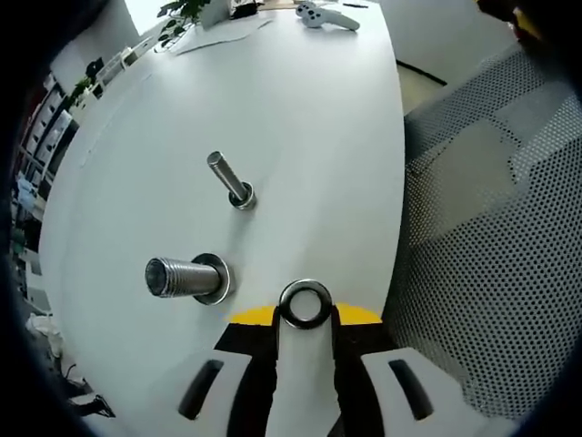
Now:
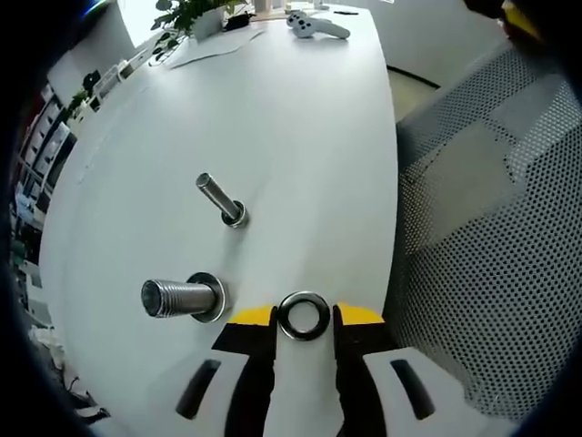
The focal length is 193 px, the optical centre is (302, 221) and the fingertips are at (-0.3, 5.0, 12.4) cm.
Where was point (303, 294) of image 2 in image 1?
[305, 282]
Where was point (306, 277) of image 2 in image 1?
[310, 265]
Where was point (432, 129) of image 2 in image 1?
[439, 124]
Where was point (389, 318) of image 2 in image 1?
[388, 316]
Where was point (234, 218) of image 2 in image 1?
[241, 200]
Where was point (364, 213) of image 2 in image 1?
[369, 204]
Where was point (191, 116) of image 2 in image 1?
[197, 102]
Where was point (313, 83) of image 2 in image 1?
[322, 73]
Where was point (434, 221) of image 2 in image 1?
[437, 216]
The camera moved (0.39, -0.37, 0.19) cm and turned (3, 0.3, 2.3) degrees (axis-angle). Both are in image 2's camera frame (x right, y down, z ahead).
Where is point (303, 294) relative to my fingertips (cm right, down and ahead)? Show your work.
Match in image 1: (305, 282)
Lens distortion: small
Corrected for the turn = (305, 282) rotated by (-3, -0.3, -2.3) degrees = (307, 293)
Disparity in x = 307 - 303 = 4 px, too small to triangulate
Estimated depth ~ 12.6 cm
Right of the camera ~ 0.0 cm
Down from the camera ~ 5.1 cm
Offset = (right, down, depth) - fingertips = (0.0, 5.1, 12.6) - (-0.3, 5.0, 12.4) = (0.3, 0.1, 0.2) cm
Between the fingers? yes
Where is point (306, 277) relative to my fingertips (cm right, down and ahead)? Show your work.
Match in image 1: (310, 265)
Lens distortion: small
Corrected for the turn = (310, 265) rotated by (-3, -0.3, -2.3) degrees = (311, 275)
Disparity in x = 311 - 306 = 5 px, too small to triangulate
Estimated depth ~ 13.1 cm
Right of the camera = (x - centre x) * depth / focal length = (306 - 302) * 13.1 / 193 = 0.3 cm
Down from the camera = (y - centre y) * depth / focal length = (277 - 221) * 13.1 / 193 = 3.8 cm
Offset = (right, down, depth) - fingertips = (0.3, 3.8, 13.1) - (-0.3, 5.0, 12.4) = (0.6, -1.2, 0.7) cm
Between the fingers? maybe
